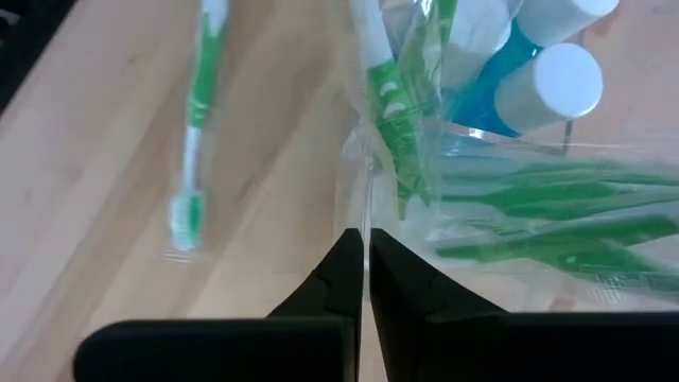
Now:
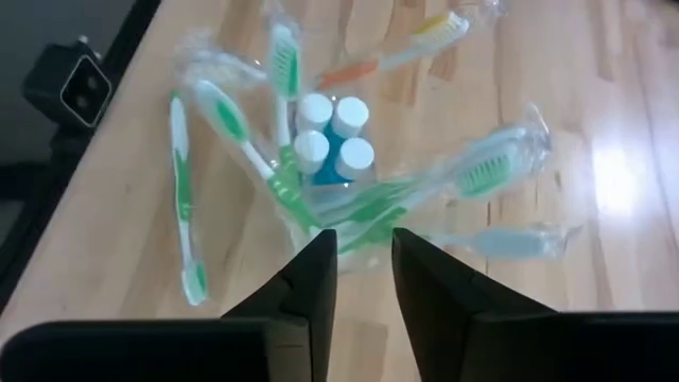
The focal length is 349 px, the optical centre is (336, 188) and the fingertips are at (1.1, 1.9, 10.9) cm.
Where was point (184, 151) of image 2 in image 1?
[217, 20]
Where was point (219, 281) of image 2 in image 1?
[224, 223]
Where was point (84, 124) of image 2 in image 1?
out of view
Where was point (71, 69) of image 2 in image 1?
out of view
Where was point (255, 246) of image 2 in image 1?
[285, 186]
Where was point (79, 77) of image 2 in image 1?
out of view
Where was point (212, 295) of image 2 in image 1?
[208, 241]
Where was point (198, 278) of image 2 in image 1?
[190, 215]
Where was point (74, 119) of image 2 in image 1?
out of view
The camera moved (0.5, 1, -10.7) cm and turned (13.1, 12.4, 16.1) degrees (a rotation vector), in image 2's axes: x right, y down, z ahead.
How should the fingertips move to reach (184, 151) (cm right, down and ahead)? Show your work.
Match in image 1: (217, 20)
Lens distortion: small
Without the rotation = (217, 20) rotated by (-13.1, -12.4, -16.1) degrees = (103, 147)
Shift in x = 103 − 184 = -81 px
Pixels from centre = 103 − 336 = -233 px
Depth = (focal length × move right − pixels from centre × move ahead) ÷ shift = (349 × 0.5 − (-233) × (-10.7)) ÷ (-81) = (174.5 − 2493.1) ÷ (-81) = -2318.6 ÷ (-81) = 28.6 cm
Right of the camera ≈ -12.6 cm
Down from the camera ≈ -3.1 cm
Offset = (right, down, depth) − fingertips = (-12.6, -3.1, 28.6) − (1.1, 1.9, 10.9) = (-13.7, -5.0, 17.7) cm
If I closed now, would that point be between the fingertips? no
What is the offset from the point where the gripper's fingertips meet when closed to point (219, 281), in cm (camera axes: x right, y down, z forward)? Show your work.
Match in image 1: (224, 223)
Lens distortion: small
Without the rotation = (224, 223) rotated by (-13.1, -12.4, -16.1) degrees = (152, 362)
Shift in y = 362 − 281 = 81 px
Pixels from centre = 362 − 188 = 174 px
Depth = (focal length × move down − pixels from centre × move ahead) ÷ shift = (349 × 1 − 174 × (-10.7)) ÷ 81 = (349 − (-1861.8)) ÷ 81 = 2210.8 ÷ 81 = 27.3 cm
Right of the camera = (x − centre x) × depth ÷ focal length = (219 − 336) × 27.3 ÷ 349 = -9.2 cm
Down from the camera = (y − centre y) × depth ÷ focal length = (281 − 188) × 27.3 ÷ 349 = 7.3 cm
Offset = (right, down, depth) − fingertips = (-9.2, 7.3, 27.3) − (1.1, 1.9, 10.9) = (-10.3, 5.4, 16.4) cm
If I closed now, would that point be between the fingertips? no
